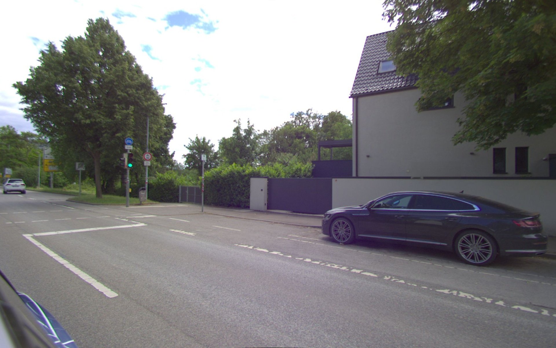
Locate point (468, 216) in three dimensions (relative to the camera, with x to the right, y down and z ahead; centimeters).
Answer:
(381, 83, 565)

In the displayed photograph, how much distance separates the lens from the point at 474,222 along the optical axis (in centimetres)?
564

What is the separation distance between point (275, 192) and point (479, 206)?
1028cm

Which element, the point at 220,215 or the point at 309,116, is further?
the point at 309,116

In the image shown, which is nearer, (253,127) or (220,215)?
(220,215)

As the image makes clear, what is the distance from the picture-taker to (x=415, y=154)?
574 inches

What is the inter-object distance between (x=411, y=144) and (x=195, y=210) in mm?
11918

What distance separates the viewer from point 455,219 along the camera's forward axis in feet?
19.0

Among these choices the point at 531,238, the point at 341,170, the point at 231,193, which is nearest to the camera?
the point at 531,238

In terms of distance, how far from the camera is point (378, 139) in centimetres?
1557

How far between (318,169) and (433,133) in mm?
9078

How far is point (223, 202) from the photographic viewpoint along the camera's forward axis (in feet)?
64.4

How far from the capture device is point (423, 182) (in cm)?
1017

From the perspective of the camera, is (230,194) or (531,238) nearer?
(531,238)

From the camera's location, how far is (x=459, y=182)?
947 cm

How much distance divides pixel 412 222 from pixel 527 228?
6.18 ft

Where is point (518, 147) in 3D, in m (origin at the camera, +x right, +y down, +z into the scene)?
(10.71, -1.10, 12.63)

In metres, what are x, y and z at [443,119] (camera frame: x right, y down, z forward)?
(8.23, -2.54, 14.02)

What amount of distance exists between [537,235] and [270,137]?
5610 cm

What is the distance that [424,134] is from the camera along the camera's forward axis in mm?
14397

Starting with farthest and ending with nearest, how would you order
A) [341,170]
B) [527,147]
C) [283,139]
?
[283,139]
[341,170]
[527,147]

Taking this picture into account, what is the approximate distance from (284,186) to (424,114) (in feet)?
25.7

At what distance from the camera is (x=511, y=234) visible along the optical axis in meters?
5.31
